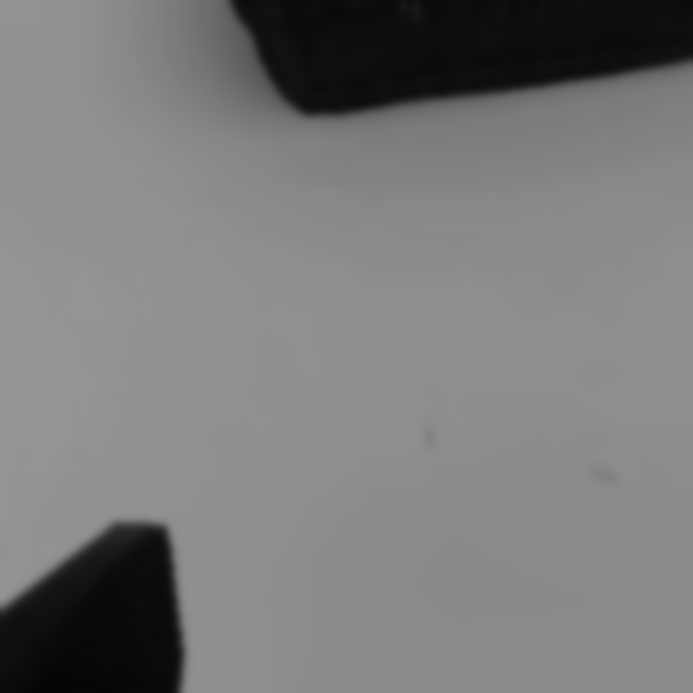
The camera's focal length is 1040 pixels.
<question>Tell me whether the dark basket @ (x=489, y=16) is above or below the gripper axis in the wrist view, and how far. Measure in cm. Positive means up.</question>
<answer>0.4</answer>
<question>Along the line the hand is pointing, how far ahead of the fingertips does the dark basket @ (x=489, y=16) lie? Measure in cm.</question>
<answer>41.5</answer>
